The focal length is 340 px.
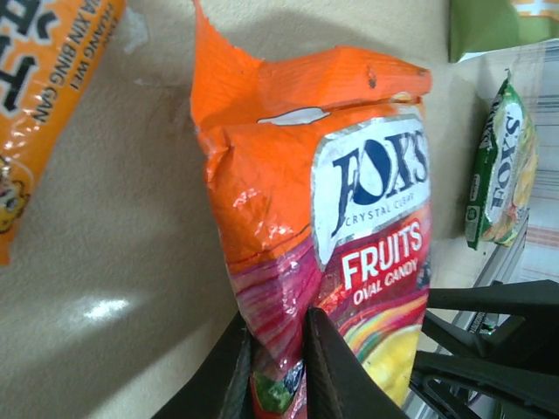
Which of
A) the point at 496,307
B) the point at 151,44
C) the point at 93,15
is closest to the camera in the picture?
the point at 93,15

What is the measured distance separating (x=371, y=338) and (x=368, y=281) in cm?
2.0

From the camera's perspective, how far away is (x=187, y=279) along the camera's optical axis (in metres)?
0.094

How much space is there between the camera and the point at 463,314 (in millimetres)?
349

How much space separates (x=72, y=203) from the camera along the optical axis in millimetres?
70

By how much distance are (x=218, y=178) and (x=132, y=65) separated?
34 millimetres

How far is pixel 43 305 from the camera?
0.228 feet

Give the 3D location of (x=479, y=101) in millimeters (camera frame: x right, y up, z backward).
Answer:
(159, 83, -264)

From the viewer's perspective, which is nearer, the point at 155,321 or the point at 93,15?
the point at 93,15

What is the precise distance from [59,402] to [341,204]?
0.081 metres

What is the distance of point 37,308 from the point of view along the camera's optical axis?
0.226 feet

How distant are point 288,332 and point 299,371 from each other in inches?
0.47

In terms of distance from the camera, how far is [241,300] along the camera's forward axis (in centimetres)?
7.5

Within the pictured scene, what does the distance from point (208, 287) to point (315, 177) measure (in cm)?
4.7

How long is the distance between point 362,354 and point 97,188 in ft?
0.295

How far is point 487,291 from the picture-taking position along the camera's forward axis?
0.172 m

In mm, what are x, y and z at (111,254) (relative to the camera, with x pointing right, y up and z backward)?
(-38, -11, -78)

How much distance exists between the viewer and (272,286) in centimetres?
7.3

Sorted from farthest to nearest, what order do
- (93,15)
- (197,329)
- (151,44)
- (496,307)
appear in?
(496,307) > (197,329) > (151,44) > (93,15)

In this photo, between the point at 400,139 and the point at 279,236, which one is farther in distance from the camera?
the point at 400,139

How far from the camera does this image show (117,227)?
0.078 m

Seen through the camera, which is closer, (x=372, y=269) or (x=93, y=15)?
(x=93, y=15)

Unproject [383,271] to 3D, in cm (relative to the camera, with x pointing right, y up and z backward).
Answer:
(3.5, -2.1, -11.1)
